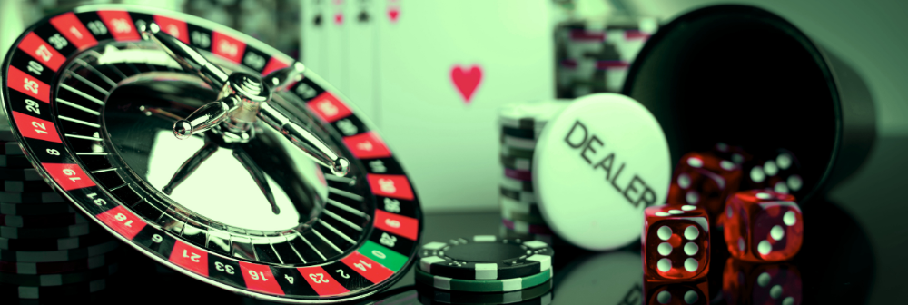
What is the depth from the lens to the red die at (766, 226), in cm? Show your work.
Edge pixels: (718, 221), (802, 221)
Actual span parallel to the image plane ≈ 2.3 cm
Span in the image = 802 - 718 = 84 px
Focal length ≈ 1950 px
Depth = focal length * actual span / span in the image = 1950 * 2.3 / 84 = 53.4 cm
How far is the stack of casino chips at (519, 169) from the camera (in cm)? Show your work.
Edge pixels: (532, 102), (532, 237)
Actual span parallel to the image plane ≈ 3.8 cm
Span in the image = 237 - 102 = 135 px
Depth = focal length * actual span / span in the image = 1950 * 3.8 / 135 = 54.9 cm
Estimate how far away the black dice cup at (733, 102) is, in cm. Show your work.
Edge pixels: (632, 62), (875, 136)
Actual span parallel to the image plane ≈ 7.9 cm
Span in the image = sqrt((875 - 632)^2 + (136 - 62)^2) = 254 px
Depth = focal length * actual span / span in the image = 1950 * 7.9 / 254 = 60.6 cm
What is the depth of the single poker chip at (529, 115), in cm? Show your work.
Edge pixels: (498, 109), (569, 104)
Actual span parallel to the image plane ≈ 2.0 cm
Span in the image = sqrt((569 - 498)^2 + (109 - 104)^2) = 71 px
Depth = focal length * actual span / span in the image = 1950 * 2.0 / 71 = 54.9 cm
